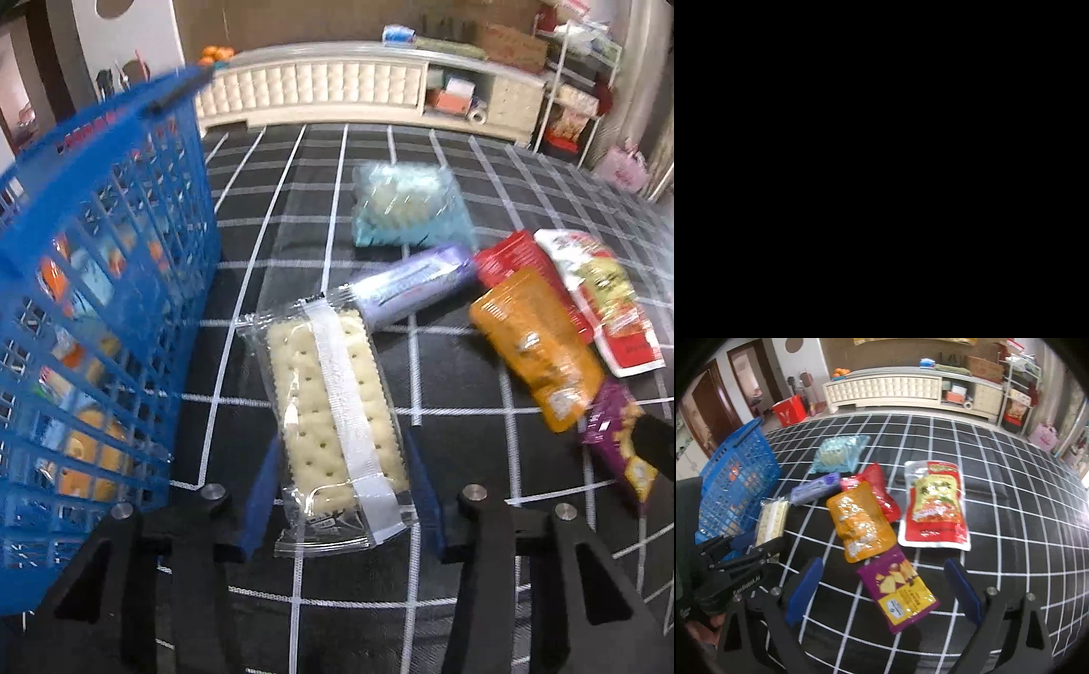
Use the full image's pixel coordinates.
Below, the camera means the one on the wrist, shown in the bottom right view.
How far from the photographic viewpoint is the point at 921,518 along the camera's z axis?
0.17m

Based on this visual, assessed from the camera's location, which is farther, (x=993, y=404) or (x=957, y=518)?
(x=993, y=404)

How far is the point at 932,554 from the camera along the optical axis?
0.16 meters

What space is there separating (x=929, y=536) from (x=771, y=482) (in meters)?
0.29

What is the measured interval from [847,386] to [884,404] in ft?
1.39

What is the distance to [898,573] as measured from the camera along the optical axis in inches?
5.72

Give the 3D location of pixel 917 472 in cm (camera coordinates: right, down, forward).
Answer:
(4.8, -5.7, 21.1)

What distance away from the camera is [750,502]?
0.656 feet

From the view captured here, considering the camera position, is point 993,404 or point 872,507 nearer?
point 872,507

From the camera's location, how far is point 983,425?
104.2 centimetres

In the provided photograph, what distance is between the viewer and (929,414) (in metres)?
1.16

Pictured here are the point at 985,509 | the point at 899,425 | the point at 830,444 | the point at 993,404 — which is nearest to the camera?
the point at 985,509

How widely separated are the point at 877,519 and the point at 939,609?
0.12 metres

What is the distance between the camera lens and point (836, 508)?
191 millimetres

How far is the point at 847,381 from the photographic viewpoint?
1078 millimetres

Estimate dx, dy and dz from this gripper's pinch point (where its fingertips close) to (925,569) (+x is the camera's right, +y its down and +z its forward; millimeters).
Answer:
(43, 22, 24)

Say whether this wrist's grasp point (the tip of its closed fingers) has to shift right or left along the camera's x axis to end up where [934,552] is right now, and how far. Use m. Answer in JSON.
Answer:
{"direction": "right", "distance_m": 0.054}

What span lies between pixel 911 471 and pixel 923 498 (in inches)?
2.25

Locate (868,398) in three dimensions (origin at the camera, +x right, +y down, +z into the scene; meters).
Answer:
(-0.135, -1.123, 1.232)

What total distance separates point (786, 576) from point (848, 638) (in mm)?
108

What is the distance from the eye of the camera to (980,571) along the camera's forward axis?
5.55 inches

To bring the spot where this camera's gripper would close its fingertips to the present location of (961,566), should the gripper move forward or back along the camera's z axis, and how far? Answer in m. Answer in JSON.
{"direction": "back", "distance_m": 0.038}

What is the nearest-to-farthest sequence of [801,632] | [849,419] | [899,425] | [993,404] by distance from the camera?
[801,632] < [899,425] < [849,419] < [993,404]

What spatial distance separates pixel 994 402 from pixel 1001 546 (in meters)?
1.56

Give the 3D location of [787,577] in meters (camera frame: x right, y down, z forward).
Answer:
(-0.121, 0.080, 0.163)

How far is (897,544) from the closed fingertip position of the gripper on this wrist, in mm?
42

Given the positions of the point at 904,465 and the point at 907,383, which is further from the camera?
the point at 907,383
